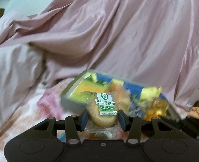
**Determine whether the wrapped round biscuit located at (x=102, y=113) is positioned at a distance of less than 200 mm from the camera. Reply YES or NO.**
YES

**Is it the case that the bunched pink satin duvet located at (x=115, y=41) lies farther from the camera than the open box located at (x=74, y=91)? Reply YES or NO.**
YES

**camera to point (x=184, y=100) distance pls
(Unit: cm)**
54.4 cm

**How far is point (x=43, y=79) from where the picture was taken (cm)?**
35.9 cm

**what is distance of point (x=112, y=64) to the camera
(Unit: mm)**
529 mm

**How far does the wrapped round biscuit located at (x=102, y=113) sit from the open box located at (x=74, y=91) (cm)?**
19.1 cm

